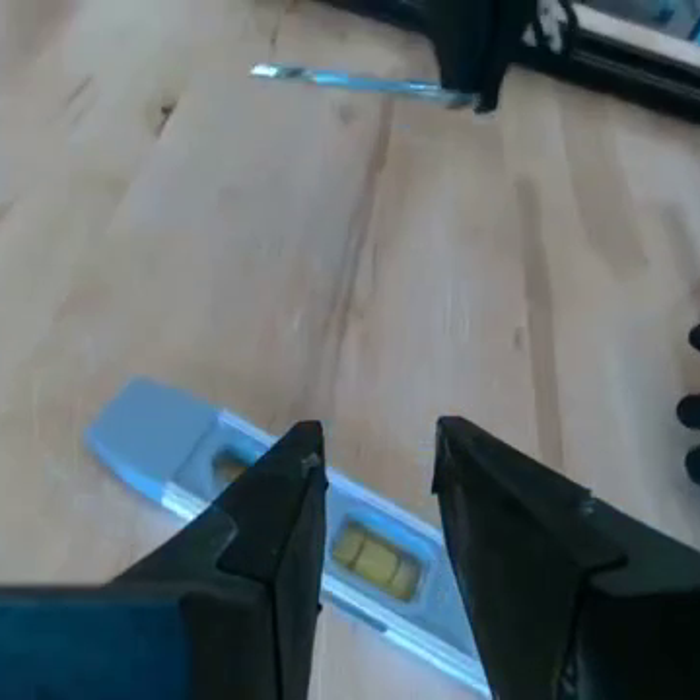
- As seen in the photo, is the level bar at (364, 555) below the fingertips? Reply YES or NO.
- YES.
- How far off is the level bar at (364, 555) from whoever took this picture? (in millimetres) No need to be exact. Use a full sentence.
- Looking through the camera, the level bar at (364, 555) is about 224 mm away.
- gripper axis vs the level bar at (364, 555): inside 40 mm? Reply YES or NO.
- NO.
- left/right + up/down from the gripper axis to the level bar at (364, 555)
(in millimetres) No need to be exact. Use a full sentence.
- Aligning the claw with the level bar at (364, 555) in the tool frame takes 6 mm to the right and 92 mm down.
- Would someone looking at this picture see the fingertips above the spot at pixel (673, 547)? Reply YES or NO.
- YES.
